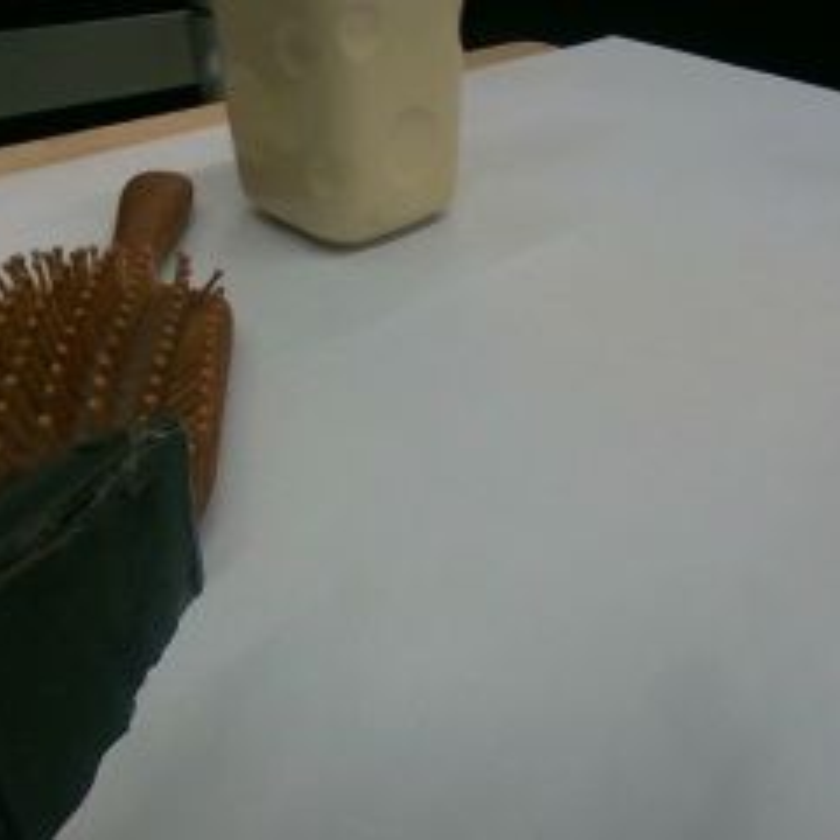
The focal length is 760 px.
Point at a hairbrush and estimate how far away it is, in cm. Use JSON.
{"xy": [71, 348], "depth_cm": 21.0}
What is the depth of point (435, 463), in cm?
22.9
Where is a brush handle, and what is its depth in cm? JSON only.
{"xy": [159, 194], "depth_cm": 32.9}
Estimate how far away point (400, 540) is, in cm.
20.4
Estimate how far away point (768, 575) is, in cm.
20.4
